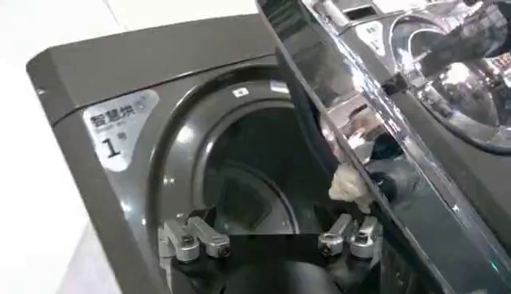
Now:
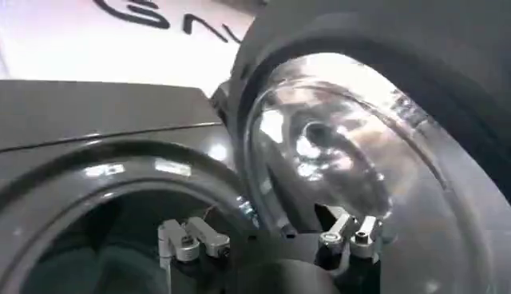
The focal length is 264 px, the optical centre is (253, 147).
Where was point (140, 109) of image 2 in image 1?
[250, 39]
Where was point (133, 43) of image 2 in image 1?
out of view
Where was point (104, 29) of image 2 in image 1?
out of view
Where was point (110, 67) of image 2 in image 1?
[193, 12]
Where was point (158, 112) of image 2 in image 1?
[264, 40]
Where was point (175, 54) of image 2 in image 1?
out of view
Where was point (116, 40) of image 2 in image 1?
out of view
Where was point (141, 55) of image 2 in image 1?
out of view
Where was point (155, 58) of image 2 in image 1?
out of view
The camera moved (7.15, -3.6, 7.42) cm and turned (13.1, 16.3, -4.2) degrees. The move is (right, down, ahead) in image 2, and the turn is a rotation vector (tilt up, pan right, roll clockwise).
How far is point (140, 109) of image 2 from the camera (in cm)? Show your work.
Match in image 1: (250, 39)
Lens distortion: small
With the camera's turn undone = (250, 39) rotated by (-13.1, -16.3, 4.2) degrees = (181, 99)
Shift in x = 181 − 140 = 41 px
Pixels from centre = 181 − 253 = -72 px
Depth = (focal length × move right − pixels from centre × move ahead) / shift = (264 × 7.15 − (-72) × 7.42) / 41 = (1887.6 − (-534.24)) / 41 = 2421.84 / 41 = 59.1 cm
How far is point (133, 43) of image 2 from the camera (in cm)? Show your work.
Match in image 1: out of view, so can't triangulate
Depth ≈ 215.0 cm
